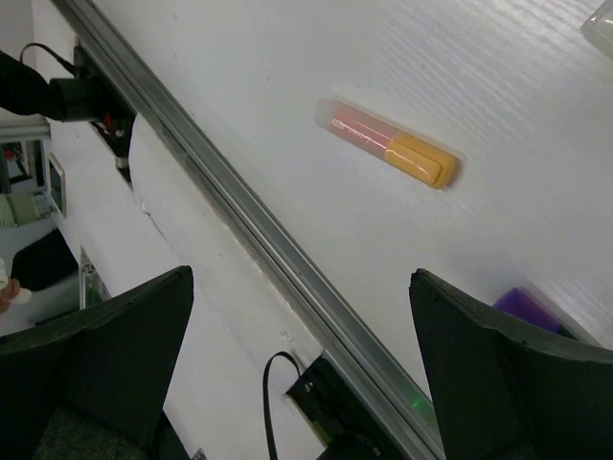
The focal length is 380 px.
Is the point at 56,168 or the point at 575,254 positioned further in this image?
the point at 56,168

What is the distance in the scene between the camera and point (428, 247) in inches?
10.78

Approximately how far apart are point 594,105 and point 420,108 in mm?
96

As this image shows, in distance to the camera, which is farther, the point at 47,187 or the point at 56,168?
the point at 47,187

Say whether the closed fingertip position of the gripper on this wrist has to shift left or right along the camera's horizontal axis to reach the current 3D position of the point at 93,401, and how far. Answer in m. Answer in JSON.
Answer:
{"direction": "left", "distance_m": 0.044}

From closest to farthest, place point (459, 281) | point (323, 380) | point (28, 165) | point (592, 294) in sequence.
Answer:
1. point (592, 294)
2. point (459, 281)
3. point (323, 380)
4. point (28, 165)

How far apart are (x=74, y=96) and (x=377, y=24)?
0.475 meters

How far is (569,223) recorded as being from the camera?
210mm

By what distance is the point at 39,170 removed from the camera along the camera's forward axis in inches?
39.77

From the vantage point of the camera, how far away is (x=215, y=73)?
38.6 centimetres

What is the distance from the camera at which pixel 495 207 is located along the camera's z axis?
9.24 inches

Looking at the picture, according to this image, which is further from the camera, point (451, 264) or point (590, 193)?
point (451, 264)

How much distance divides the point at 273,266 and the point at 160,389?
0.295 meters

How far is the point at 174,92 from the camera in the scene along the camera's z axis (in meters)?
0.450

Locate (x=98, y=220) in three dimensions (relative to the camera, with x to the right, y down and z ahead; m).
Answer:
(-0.449, -0.013, 0.773)

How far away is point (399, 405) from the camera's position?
13.41 inches

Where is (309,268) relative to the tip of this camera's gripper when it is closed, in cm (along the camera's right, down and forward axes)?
(0.1, 2.2, 22.2)

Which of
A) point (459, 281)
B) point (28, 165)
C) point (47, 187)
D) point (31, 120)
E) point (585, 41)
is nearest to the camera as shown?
point (585, 41)

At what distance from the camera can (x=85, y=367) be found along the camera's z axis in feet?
0.264

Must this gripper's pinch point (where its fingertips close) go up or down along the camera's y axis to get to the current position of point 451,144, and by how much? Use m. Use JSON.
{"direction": "up", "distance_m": 0.073}

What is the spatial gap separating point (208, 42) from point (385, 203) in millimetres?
254

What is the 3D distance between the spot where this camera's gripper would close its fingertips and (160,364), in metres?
0.058

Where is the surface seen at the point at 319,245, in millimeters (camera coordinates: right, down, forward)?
(4, 17, 352)

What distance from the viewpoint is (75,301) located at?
265.0 centimetres

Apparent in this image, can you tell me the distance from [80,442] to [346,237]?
0.260 m

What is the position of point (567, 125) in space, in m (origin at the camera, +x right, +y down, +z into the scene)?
(0.135, -0.055, 0.198)

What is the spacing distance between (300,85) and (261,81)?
51mm
